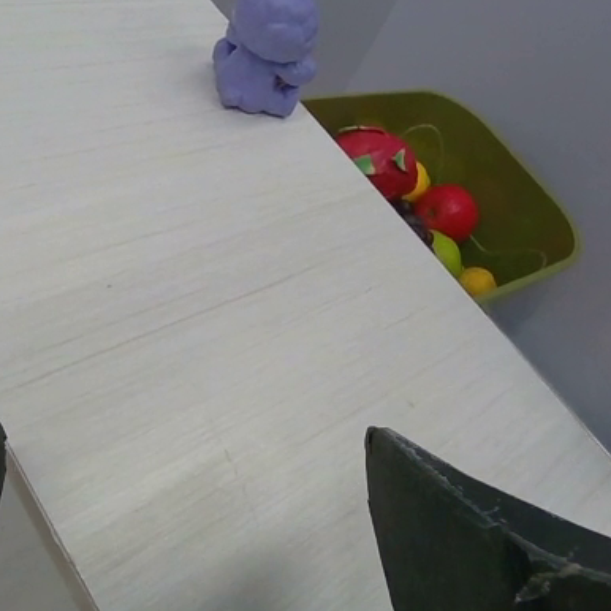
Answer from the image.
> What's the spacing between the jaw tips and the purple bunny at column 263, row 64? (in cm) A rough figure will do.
Looks like 18 cm.
